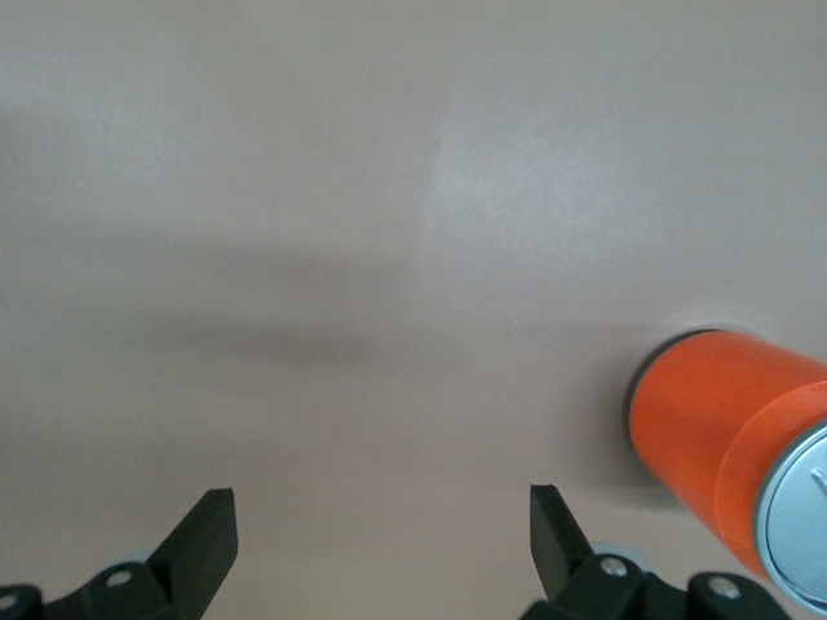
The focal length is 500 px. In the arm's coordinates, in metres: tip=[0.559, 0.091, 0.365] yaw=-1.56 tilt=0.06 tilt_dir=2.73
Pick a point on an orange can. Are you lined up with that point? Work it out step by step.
Orange can: pixel (728, 407)
Spot straight below the gripper: (411, 309)
Offset right in the picture: about 0.256 m
Offset up in the picture: about -0.058 m
Picture right, in the arm's axes = (cos(yaw), sin(yaw)) = (cos(-1.56), sin(-1.56)) = (0.011, -1.000)
Picture up, in the arm's axes = (-sin(yaw), cos(yaw)) = (1.000, 0.011)
Move = offset right * picture right + offset up * picture up = 0.256 * (0.011, -1.000) + (-0.058) * (1.000, 0.011) = (-0.055, -0.257) m
New position = tip + move = (0.559, 0.091) + (-0.055, -0.257) = (0.504, -0.166) m
Length of the move = sqrt((-0.055)^2 + (-0.257)^2) = 0.263 m
Lined up (within 0.02 m)? 0.263 >= 0.02, so no
